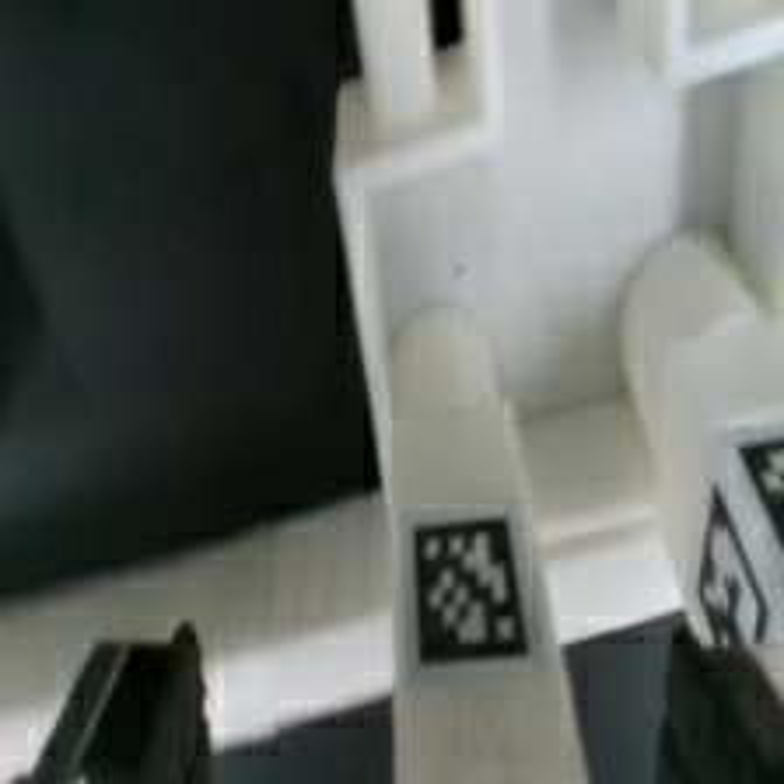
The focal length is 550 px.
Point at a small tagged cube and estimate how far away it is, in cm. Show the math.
Pixel: (467, 582)
Endpoints: (407, 594), (526, 587)
Apparent size = √((526 - 407)² + (594 - 587)²) = 119 px
Real size ≈ 2.4 cm
Depth = focal length · real size / apparent size = 550 · 2.4 / 119 = 11.1 cm
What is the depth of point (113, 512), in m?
0.178
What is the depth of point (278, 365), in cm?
16.2
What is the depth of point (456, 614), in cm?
11.2
